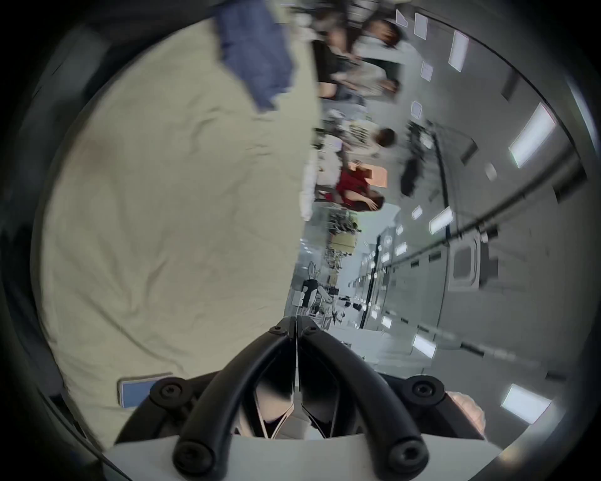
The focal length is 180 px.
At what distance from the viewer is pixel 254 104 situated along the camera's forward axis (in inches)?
12.12

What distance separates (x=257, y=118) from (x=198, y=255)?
1.062 feet

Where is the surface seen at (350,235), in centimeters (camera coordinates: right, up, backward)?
(199.9, 23.0, -692.8)

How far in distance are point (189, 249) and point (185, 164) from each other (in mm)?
141

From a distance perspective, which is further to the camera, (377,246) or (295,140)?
(377,246)

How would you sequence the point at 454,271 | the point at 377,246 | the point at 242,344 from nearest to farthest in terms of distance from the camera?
the point at 242,344, the point at 454,271, the point at 377,246

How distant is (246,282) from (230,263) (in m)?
0.122

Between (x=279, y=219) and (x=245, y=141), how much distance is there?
0.337 metres

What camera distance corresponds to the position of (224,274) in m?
0.387

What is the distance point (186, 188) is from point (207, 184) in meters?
0.046

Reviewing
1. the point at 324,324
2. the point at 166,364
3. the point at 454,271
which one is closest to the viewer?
the point at 166,364

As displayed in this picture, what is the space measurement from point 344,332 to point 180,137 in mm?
6360

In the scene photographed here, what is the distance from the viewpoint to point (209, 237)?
314mm

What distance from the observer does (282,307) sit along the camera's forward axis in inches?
38.54

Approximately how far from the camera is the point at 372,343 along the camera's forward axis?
5175 millimetres

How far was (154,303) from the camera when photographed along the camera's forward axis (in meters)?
0.206

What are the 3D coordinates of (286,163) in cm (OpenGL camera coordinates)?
(-4.7, 25.9, -56.1)

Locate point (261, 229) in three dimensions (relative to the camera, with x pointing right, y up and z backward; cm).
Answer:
(-11.6, 3.6, -51.7)

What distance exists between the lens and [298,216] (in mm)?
856

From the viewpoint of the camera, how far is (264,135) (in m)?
0.390

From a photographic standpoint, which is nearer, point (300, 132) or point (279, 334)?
point (279, 334)

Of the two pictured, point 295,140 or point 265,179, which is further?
point 295,140

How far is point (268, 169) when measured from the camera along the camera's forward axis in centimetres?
45.9
